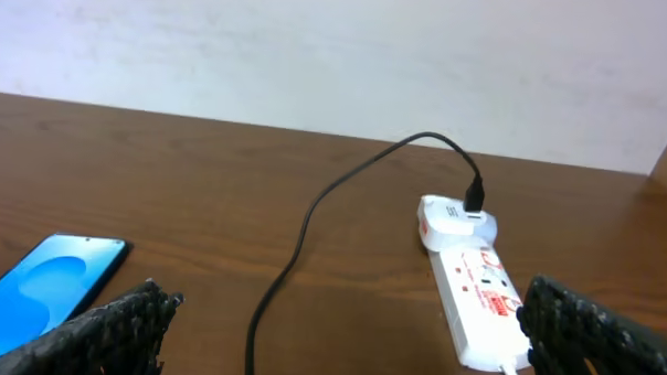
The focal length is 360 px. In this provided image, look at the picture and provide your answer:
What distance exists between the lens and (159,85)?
1.979 ft

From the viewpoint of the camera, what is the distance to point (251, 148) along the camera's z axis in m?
0.56

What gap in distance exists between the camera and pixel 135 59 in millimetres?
583

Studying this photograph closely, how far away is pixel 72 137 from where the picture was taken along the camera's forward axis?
0.53m

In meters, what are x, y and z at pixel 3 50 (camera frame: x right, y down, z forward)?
(-0.545, -0.228, 0.589)

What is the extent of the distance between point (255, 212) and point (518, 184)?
1.312ft

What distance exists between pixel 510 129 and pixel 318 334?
50.3 centimetres

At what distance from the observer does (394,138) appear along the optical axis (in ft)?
2.07

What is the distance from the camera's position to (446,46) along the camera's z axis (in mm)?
549

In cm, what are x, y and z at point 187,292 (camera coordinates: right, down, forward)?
(-12.7, 9.1, 31.0)

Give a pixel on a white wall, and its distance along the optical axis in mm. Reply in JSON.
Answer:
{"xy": [339, 53], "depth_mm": 563}

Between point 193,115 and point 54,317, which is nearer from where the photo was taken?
point 54,317

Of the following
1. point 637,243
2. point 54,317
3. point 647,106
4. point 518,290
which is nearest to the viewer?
point 54,317

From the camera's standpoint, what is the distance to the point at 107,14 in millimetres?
550

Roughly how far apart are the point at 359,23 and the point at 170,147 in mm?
339

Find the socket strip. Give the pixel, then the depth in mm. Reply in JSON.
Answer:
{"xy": [479, 296], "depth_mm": 306}

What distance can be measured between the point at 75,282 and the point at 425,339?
0.958 feet

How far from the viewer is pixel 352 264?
36.2 centimetres

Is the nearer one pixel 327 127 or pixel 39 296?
pixel 39 296
